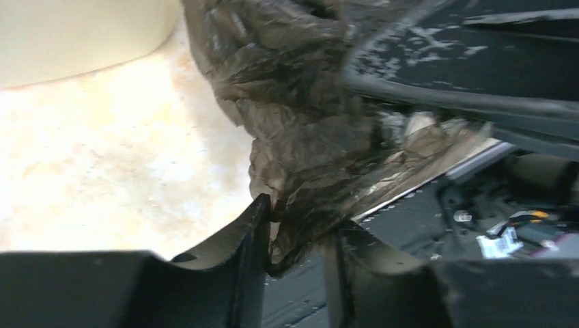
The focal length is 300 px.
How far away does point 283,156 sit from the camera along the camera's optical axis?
5.05 inches

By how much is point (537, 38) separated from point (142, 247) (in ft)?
0.977

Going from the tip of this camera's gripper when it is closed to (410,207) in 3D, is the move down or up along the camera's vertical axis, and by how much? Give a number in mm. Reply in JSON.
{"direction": "down", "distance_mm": 27}

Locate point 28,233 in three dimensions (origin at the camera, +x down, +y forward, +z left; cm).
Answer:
(5.8, 24.6, 22.5)

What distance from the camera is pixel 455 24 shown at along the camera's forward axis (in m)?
0.081

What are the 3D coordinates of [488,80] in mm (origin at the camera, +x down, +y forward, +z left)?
(-22, 76, -51)

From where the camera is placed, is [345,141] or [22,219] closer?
[345,141]

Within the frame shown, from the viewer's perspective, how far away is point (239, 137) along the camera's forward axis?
0.897 ft

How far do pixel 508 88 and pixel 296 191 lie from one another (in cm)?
7.9

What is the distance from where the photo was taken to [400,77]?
0.085 meters

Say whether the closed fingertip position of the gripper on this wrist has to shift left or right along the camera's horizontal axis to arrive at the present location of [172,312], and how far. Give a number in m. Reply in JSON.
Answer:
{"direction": "left", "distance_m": 0.017}

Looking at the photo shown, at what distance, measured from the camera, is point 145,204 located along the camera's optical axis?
10.36 inches

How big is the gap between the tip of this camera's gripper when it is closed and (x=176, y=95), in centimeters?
17.0

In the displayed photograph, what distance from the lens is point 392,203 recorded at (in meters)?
0.312

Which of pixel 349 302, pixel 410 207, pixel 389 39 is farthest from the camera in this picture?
pixel 410 207

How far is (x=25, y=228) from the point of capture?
0.246m

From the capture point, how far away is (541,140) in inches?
3.25

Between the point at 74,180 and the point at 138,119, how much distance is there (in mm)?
74

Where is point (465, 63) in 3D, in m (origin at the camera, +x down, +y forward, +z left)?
(-0.027, 0.079, -0.046)

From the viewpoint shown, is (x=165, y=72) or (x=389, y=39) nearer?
(x=389, y=39)

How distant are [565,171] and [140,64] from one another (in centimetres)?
39.3

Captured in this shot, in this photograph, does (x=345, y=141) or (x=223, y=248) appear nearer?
(x=223, y=248)

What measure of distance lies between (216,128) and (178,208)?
3.19 inches

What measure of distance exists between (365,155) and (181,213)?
0.699 feet

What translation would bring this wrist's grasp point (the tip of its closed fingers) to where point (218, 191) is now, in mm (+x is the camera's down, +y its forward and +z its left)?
(6, 126, 71)

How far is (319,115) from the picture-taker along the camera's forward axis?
0.383 feet

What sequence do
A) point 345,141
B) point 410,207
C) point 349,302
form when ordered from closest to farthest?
point 349,302
point 345,141
point 410,207
